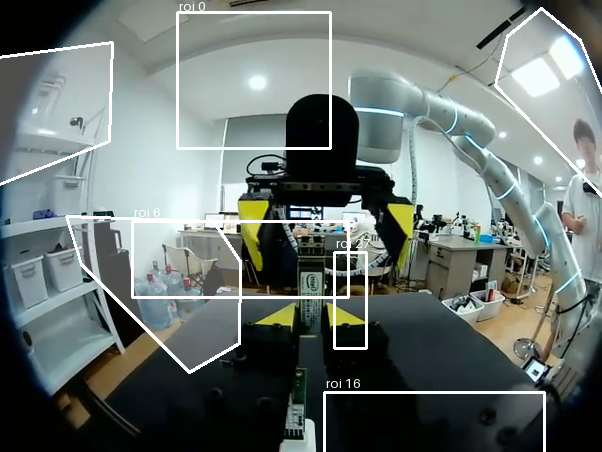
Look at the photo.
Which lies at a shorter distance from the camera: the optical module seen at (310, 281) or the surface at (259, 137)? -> The optical module seen at (310, 281).
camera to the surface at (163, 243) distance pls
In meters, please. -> About 1.914 m.
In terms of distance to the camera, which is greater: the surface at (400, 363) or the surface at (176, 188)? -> The surface at (176, 188).
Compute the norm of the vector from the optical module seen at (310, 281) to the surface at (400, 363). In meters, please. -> About 0.303 m.
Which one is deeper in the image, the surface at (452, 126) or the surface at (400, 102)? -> The surface at (452, 126).
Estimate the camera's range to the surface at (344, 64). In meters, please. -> About 1.514 m.
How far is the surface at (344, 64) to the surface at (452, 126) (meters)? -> About 1.960 m.
